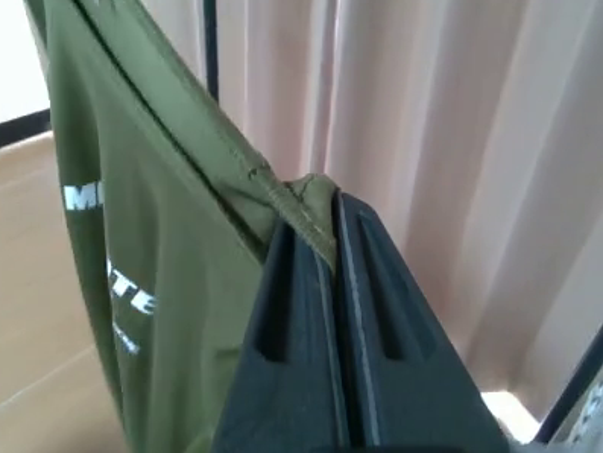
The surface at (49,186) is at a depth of 153.7 centimeters.
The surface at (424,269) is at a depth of 99.6 centimeters.
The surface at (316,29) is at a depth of 85.5 centimeters.
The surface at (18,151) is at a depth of 167.5 centimeters.
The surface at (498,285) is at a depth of 91.4 centimeters.
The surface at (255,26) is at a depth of 89.0 centimeters.
